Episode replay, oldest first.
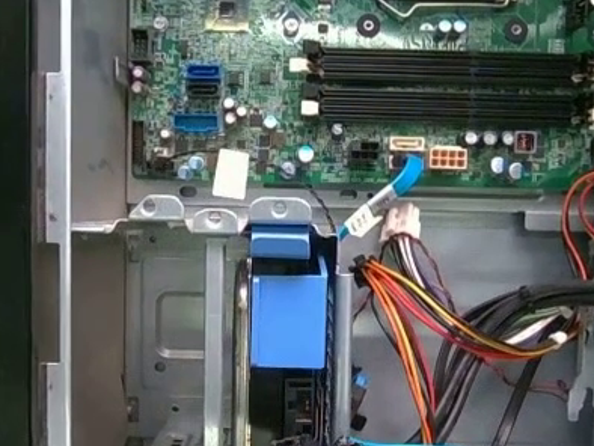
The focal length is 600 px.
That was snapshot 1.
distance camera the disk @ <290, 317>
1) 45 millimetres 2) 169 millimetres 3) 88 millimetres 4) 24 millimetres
2
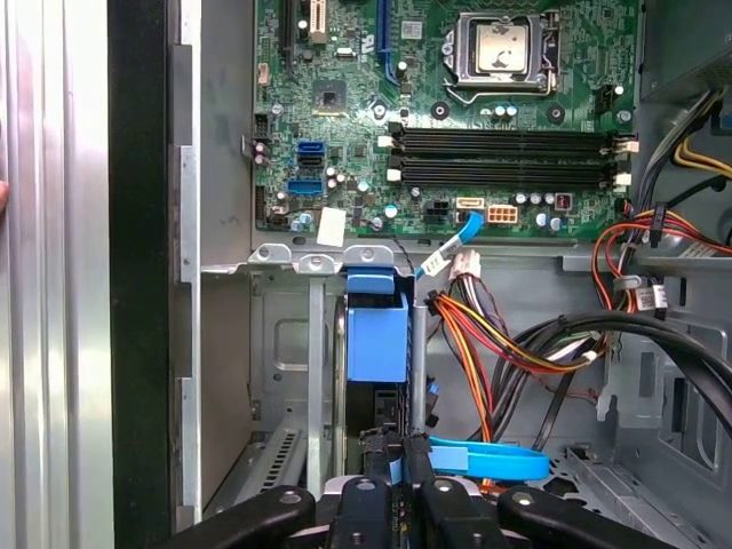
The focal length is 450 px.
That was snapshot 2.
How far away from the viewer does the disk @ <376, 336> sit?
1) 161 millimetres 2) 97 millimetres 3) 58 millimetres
1
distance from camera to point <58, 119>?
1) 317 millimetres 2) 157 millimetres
1
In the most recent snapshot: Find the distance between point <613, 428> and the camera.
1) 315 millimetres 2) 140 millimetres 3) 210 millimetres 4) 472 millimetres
1
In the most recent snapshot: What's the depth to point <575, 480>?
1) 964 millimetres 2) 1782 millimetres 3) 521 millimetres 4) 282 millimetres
4
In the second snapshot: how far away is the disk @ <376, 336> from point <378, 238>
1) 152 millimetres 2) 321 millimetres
1
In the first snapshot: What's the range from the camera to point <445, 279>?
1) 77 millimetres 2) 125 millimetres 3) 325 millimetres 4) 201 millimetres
3
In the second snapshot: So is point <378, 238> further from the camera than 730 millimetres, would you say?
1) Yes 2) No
2
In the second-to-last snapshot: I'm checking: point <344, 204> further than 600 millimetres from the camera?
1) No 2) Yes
1
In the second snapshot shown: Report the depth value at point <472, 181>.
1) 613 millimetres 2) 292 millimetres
2
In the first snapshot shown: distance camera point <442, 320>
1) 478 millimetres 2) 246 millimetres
2
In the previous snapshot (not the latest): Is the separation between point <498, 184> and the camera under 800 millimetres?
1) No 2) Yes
2
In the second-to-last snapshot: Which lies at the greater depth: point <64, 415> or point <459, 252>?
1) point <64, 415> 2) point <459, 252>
2
